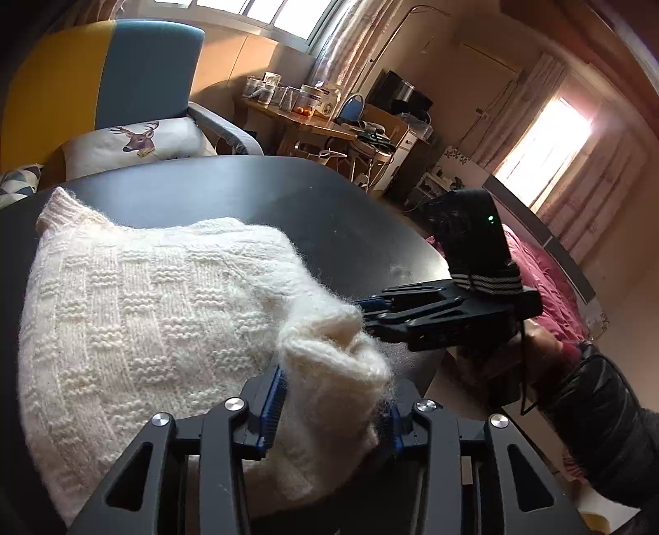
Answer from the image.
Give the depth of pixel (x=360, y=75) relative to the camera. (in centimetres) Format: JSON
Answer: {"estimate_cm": 125.0}
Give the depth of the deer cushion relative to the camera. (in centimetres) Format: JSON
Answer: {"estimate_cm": 46.6}
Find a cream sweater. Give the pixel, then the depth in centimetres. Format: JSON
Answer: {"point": [157, 313], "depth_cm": 10.5}
